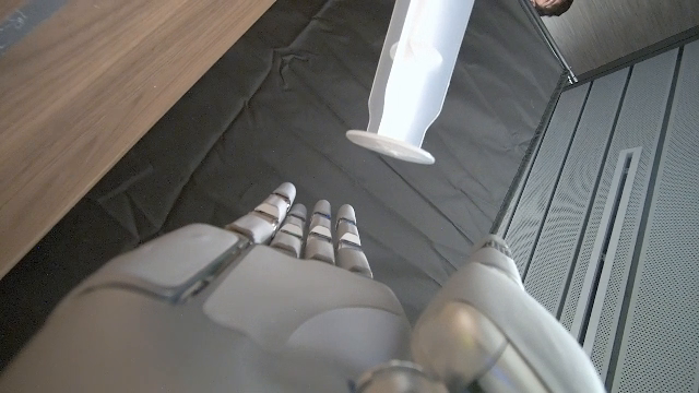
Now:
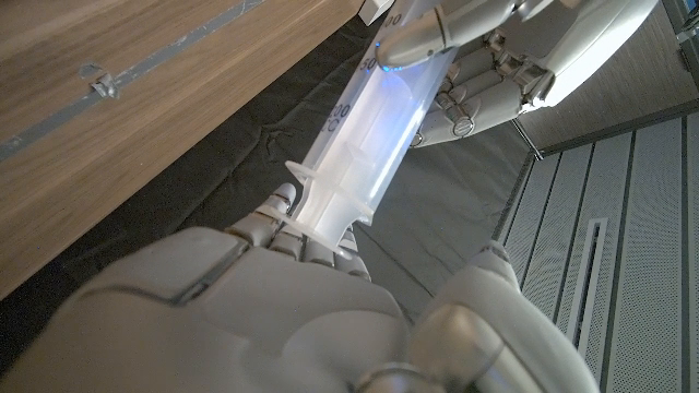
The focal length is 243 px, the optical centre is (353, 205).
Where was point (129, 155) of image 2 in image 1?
[142, 71]
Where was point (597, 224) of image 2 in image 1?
[630, 154]
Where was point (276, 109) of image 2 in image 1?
[287, 30]
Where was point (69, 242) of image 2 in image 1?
[98, 175]
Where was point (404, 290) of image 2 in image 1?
[430, 223]
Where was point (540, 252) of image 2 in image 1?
[563, 189]
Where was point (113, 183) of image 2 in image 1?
[130, 108]
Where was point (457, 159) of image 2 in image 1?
[483, 84]
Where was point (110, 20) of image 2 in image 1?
out of view
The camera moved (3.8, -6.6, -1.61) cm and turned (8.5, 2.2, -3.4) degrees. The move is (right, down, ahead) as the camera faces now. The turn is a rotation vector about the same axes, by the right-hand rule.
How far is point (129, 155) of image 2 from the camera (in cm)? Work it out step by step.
In image 1: (142, 71)
Lens distortion: small, but non-square pixels can throw off triangulation
Depth by eye ≈ 34.6 cm
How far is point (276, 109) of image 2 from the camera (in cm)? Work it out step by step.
In image 1: (287, 30)
Lens distortion: small, but non-square pixels can throw off triangulation
Depth by eye ≈ 58.7 cm
